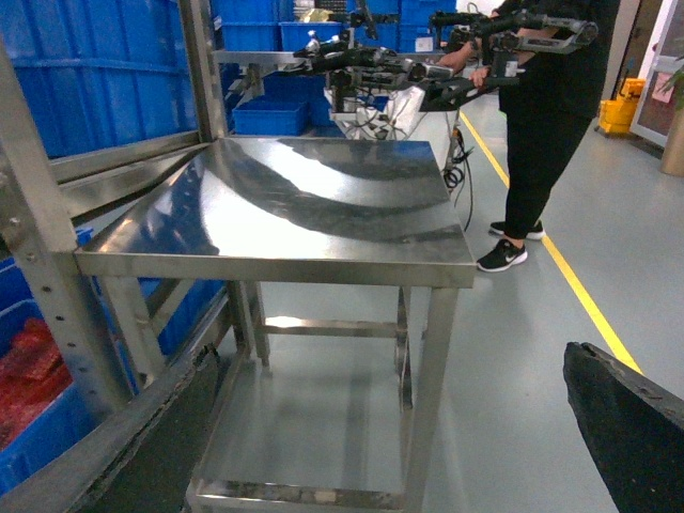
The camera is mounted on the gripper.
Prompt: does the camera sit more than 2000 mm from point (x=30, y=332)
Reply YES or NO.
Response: NO

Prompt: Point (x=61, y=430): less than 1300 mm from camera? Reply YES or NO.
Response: YES

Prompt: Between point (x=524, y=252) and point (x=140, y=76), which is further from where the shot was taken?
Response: Point (x=524, y=252)

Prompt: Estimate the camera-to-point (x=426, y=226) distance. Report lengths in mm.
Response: 661 mm

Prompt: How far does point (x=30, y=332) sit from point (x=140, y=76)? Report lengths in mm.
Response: 659 mm

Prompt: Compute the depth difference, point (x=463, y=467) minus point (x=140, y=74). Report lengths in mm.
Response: 255 mm

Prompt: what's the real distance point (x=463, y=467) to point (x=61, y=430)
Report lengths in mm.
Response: 949 mm

